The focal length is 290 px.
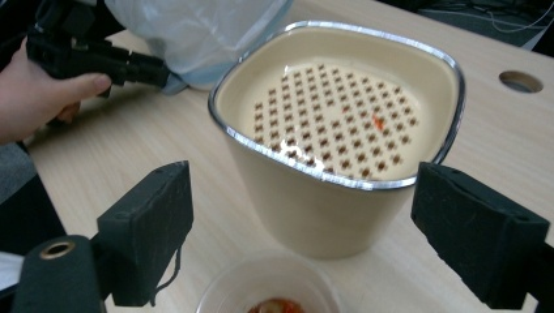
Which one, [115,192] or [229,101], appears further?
[115,192]

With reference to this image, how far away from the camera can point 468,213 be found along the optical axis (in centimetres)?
7.0

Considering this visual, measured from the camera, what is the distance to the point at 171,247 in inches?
3.12

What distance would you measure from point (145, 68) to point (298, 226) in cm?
28.2

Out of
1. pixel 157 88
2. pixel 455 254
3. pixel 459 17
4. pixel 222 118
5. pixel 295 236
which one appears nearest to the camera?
pixel 455 254

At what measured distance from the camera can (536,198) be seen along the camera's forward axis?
26.6cm

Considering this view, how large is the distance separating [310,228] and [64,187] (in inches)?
10.51

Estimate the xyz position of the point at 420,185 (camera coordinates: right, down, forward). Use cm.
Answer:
(4.5, 0.9, 8.8)

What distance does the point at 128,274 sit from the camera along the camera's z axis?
64 millimetres

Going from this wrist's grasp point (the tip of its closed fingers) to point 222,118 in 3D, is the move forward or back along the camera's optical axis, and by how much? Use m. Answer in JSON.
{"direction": "forward", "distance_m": 0.067}

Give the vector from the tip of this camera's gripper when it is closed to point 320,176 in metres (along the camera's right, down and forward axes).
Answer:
(0.013, 0.003, 0.026)

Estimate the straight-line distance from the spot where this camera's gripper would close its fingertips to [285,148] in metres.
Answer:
0.07

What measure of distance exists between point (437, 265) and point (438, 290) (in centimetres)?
2.0

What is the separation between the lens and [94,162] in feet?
1.04

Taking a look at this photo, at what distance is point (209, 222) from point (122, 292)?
204 millimetres

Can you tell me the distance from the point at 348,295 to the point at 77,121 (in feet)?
1.22

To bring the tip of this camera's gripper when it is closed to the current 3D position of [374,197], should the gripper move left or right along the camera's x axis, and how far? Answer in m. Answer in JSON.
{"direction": "right", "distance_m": 0.040}

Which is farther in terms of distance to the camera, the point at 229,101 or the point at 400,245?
the point at 400,245

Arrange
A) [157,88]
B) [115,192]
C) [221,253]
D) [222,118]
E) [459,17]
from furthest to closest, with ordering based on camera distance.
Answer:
1. [459,17]
2. [157,88]
3. [115,192]
4. [221,253]
5. [222,118]

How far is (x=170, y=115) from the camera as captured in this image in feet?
1.18

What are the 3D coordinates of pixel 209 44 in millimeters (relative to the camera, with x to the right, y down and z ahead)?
(-74, -123, 313)

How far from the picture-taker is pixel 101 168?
31.1 centimetres

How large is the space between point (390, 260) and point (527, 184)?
167 mm

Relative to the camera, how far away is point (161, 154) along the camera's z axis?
1.049 ft

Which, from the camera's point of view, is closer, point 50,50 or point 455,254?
point 455,254

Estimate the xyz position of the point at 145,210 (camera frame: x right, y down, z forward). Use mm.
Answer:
(-31, 13, 66)

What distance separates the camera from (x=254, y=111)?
20.6cm
